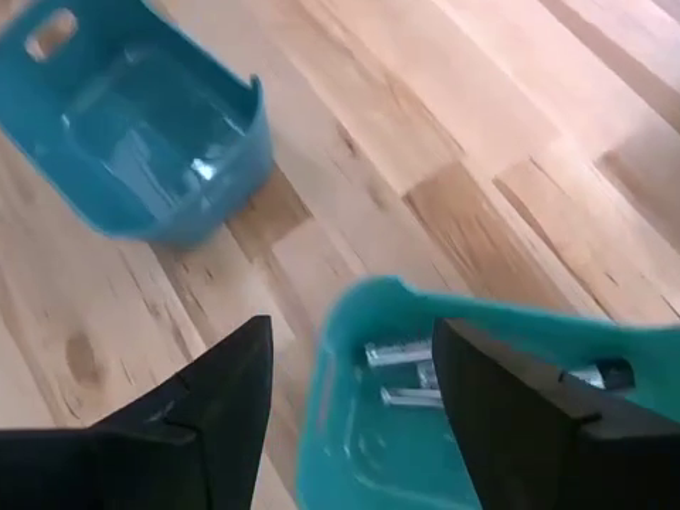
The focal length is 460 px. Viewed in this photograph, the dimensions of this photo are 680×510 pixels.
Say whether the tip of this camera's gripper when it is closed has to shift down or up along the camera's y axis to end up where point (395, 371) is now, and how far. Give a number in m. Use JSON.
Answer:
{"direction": "down", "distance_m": 0.039}

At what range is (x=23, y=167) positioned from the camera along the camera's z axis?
0.935 feet

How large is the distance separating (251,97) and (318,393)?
0.500 ft

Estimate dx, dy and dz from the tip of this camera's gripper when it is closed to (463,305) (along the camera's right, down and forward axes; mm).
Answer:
(47, 3, 89)

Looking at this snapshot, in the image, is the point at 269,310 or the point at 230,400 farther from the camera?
the point at 269,310

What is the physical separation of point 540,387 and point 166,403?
0.06 meters

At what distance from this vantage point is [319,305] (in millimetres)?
242

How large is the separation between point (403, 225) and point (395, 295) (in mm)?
62

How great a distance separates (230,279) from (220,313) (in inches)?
0.76

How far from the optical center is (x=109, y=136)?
10.99 inches

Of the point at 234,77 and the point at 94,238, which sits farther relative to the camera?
the point at 94,238

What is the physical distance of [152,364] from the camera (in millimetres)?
244

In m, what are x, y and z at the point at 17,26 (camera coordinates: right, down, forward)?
(-0.176, -0.125, 0.240)

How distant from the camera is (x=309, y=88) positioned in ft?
0.90

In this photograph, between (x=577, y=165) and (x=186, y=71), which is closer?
(x=577, y=165)

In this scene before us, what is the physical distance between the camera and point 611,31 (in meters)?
0.26

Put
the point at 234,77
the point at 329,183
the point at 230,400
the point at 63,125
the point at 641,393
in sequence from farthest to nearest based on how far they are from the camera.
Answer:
1. the point at 63,125
2. the point at 329,183
3. the point at 234,77
4. the point at 641,393
5. the point at 230,400

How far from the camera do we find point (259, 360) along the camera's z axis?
85 millimetres

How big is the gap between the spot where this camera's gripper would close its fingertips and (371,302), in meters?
0.09

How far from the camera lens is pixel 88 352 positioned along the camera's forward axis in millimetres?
250

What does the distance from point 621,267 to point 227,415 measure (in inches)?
8.85

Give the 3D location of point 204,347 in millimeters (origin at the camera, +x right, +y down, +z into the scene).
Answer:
(-73, 50, 243)

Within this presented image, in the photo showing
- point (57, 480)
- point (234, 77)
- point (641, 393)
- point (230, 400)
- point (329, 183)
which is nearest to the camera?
point (57, 480)

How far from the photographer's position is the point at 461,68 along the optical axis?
0.27 metres

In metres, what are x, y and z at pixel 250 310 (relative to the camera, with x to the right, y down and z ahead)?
(-0.049, 0.030, 0.246)

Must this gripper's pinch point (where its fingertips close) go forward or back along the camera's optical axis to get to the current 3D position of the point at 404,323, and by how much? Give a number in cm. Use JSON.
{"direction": "forward", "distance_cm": 10.8}

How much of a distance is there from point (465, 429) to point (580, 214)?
7.33 inches
